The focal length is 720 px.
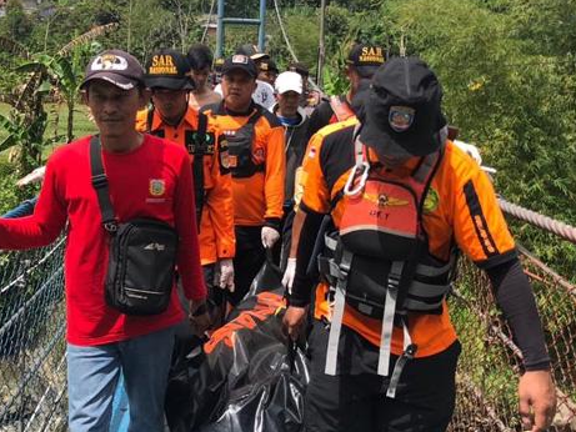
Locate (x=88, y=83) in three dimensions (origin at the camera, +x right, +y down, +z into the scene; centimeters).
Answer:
(-61, -41, 215)

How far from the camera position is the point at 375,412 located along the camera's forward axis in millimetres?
2112

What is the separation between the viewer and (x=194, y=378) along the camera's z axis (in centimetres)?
254

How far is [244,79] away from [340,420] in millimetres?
1999

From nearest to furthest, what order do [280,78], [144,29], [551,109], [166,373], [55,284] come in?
[166,373], [55,284], [280,78], [551,109], [144,29]

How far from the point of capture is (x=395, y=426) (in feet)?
6.70

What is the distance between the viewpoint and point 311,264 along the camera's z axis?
2216 mm

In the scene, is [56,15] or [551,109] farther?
[56,15]

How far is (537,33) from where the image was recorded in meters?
12.5

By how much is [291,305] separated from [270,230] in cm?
118

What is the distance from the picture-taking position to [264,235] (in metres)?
3.47

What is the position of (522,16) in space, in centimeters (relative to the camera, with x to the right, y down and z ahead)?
(406, -346, 1294)

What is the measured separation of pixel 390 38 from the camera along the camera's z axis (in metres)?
40.3

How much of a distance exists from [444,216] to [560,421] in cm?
707

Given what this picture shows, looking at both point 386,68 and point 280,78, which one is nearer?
point 386,68

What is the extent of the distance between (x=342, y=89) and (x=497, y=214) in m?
15.2

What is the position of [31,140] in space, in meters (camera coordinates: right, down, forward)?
(-3.92, -1.16, 10.73)

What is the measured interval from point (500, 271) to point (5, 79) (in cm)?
3287

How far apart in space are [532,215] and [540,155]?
788cm

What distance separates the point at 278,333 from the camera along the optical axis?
2.85 m

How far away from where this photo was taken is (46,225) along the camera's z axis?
2248 millimetres

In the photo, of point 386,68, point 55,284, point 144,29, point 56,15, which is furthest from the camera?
point 56,15

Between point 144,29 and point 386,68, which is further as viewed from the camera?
point 144,29
